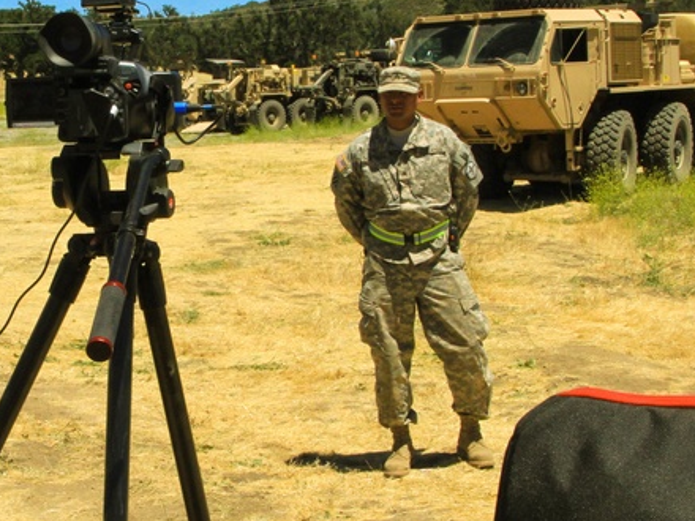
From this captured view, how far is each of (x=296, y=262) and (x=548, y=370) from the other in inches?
168

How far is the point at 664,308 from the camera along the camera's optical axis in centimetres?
971

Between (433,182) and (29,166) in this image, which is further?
(29,166)

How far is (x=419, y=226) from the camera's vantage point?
5.88 m

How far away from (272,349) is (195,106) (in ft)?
18.5

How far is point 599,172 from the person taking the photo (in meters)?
14.7

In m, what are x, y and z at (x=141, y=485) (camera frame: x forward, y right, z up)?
(6.02, -0.93, -1.01)

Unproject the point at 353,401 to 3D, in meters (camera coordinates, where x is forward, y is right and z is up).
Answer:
(7.46, 0.02, -0.77)

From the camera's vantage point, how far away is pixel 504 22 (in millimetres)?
14500

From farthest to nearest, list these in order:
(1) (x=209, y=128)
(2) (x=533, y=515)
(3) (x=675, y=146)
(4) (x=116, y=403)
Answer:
(3) (x=675, y=146) → (1) (x=209, y=128) → (4) (x=116, y=403) → (2) (x=533, y=515)

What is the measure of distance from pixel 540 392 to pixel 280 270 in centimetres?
443

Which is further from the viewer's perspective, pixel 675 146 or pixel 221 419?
pixel 675 146

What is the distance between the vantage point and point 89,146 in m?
2.65

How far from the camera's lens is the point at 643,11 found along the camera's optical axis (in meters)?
17.1

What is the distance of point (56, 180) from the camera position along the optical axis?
272 centimetres

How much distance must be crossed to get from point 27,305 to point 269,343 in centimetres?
252

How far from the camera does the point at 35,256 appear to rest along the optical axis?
41.5ft

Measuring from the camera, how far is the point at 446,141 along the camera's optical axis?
603 centimetres

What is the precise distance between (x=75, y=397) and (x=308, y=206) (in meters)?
8.70

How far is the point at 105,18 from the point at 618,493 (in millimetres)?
1480

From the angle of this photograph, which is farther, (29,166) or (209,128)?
(29,166)

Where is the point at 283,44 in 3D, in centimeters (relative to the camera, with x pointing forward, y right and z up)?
(4861, -231, 781)

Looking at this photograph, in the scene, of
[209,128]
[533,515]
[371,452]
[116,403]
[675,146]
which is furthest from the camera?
[675,146]
